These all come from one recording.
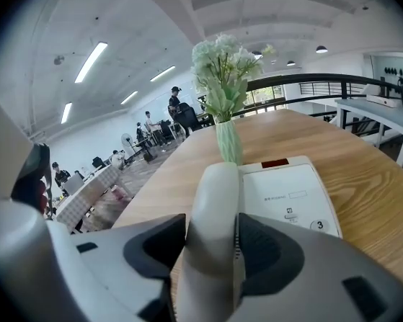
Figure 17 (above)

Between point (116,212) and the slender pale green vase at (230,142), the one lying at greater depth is point (116,212).
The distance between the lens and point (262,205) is 0.11 meters.
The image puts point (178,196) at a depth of 0.27 meters.
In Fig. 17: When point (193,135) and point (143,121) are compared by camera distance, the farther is point (143,121).
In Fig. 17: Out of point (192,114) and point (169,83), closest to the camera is point (192,114).
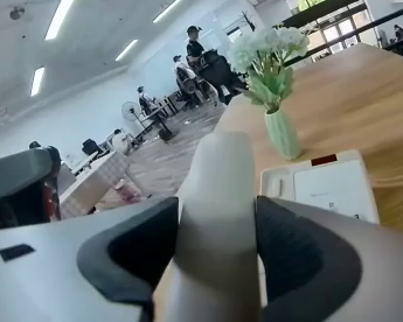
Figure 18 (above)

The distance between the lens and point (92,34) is 3.66 meters.
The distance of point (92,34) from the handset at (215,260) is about 5.82 meters.
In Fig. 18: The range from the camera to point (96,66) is 5.01 meters.
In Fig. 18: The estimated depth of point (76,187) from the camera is 1.69 meters.
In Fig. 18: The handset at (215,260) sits 0.09 meters from the camera.
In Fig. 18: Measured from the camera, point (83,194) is 1.72 meters away.
